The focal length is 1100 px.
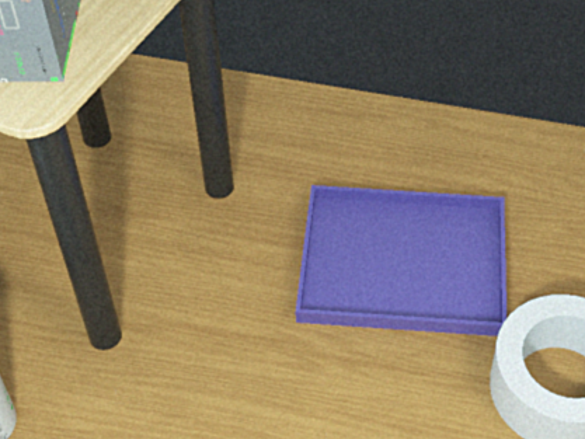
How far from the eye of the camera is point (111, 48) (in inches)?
29.98

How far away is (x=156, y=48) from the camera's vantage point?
208.8cm

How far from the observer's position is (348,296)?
3.130ft

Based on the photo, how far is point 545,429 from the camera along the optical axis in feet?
2.76

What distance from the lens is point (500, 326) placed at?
0.92 meters

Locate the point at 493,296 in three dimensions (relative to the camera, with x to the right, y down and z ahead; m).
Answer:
(0.174, 0.067, 0.949)

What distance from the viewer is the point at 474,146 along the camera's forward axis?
3.485ft

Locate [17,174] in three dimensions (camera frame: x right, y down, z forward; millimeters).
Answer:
(-259, -43, 1057)

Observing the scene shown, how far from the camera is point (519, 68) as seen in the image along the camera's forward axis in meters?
2.03

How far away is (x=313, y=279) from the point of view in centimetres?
96.6

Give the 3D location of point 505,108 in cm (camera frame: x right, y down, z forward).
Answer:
(38.4, -20.0, 196.6)

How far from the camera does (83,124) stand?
105.1 cm
